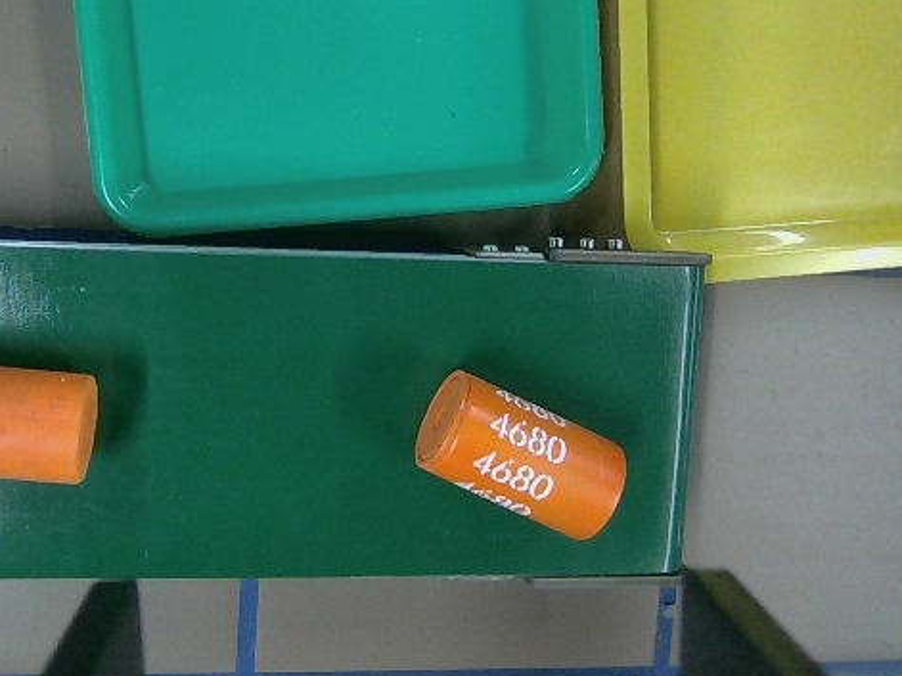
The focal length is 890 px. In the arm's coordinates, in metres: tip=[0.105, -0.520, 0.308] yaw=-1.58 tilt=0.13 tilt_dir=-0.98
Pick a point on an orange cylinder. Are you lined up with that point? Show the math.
Orange cylinder: at (491, 441)
Spot straight below the gripper: (311, 381)
Error right in the image ≈ 0.075 m
Error up in the image ≈ -0.024 m
Image right, in the arm's axes = (cos(yaw), sin(yaw)) = (cos(-1.58), sin(-1.58)) = (-0.009, -1.000)
Image up, in the arm's axes = (-sin(yaw), cos(yaw)) = (1.000, -0.009)
Move = error right × image right + error up × image up = 0.075 × (-0.009, -1.000) + (-0.024) × (1.000, -0.009) = (-0.025, -0.075) m
Goal = tip + move = (0.105, -0.520) + (-0.025, -0.075) = (0.080, -0.595) m
Distance to move = √((-0.025)² + (-0.075)²) = 0.079 m
Lined up (within 0.02 m)? 0.079 ≥ 0.02, so no
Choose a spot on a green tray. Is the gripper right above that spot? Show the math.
Green tray: at (338, 16)
Spot straight below the gripper: (311, 381)
Error right in the image ≈ 0.020 m
Error up in the image ≈ 0.176 m
Image right, in the arm's axes = (cos(yaw), sin(yaw)) = (cos(-1.58), sin(-1.58)) = (-0.009, -1.000)
Image up, in the arm's axes = (-sin(yaw), cos(yaw)) = (1.000, -0.009)
Move = error right × image right + error up × image up = 0.020 × (-0.009, -1.000) + 0.176 × (1.000, -0.009) = (0.176, -0.022) m
Goal = tip + move = (0.105, -0.520) + (0.176, -0.022) = (0.281, -0.542) m
Distance to move = √(0.176² + (-0.022)²) = 0.177 m
Lined up (within 0.02 m)? 0.177 ≥ 0.02, so no
